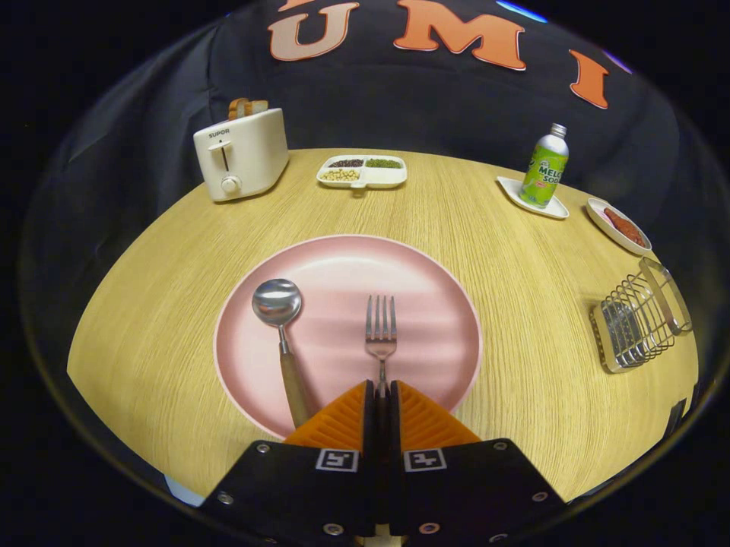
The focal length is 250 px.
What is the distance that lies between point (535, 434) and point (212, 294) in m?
0.326

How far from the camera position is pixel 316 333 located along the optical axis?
18.9 cm

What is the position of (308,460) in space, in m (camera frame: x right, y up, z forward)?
(-0.020, -0.069, 0.057)

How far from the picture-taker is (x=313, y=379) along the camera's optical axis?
0.160 m

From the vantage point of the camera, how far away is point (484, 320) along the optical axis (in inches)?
7.90

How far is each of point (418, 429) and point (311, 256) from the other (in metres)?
0.196

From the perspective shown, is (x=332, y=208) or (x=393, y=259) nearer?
(x=393, y=259)

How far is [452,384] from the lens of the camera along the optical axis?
0.493ft

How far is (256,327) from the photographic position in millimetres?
187

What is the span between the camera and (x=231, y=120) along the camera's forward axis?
0.293m

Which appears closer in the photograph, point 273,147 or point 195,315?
point 195,315

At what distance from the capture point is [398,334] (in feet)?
0.614

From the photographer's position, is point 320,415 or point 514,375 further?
point 514,375

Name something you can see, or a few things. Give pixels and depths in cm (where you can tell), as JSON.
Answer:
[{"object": "fork", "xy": [381, 329], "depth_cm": 18.8}, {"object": "wire cutlery holder", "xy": [639, 317]}, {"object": "wooden table", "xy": [148, 319]}, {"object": "small tray", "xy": [554, 211], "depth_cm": 35.5}, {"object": "soda bottle", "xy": [546, 168], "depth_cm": 29.6}, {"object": "spoon", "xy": [279, 319], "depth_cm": 19.1}]

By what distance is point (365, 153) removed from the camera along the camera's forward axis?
1.788 feet

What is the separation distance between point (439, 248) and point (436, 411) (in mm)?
215

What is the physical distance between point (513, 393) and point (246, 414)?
190mm

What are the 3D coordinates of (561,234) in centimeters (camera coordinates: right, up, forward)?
(31.8, 7.9, 30.9)
